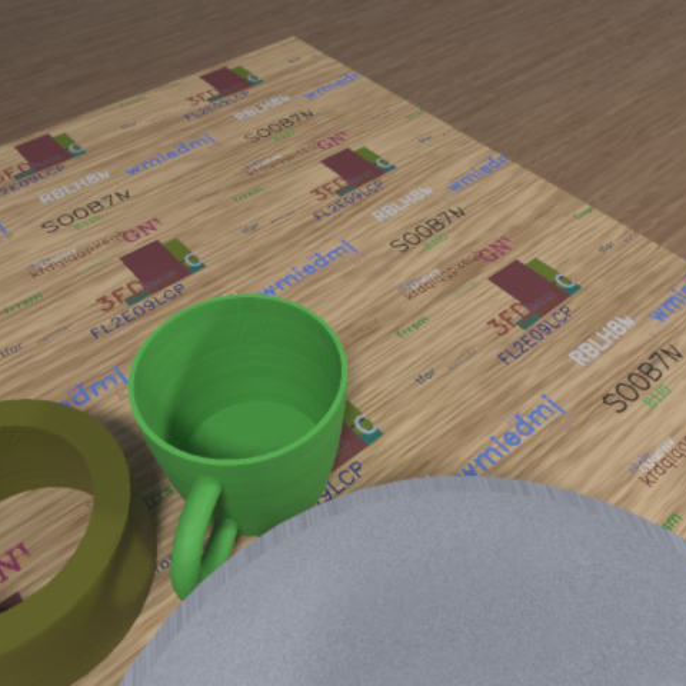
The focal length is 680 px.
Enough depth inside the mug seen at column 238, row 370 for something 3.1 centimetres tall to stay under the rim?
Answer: yes
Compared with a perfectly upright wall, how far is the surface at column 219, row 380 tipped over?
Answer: 8°
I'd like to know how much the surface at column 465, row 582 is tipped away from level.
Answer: 64°
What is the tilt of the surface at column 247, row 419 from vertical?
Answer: 90°
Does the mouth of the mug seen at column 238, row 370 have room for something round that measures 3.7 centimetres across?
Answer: yes
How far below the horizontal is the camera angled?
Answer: 49°
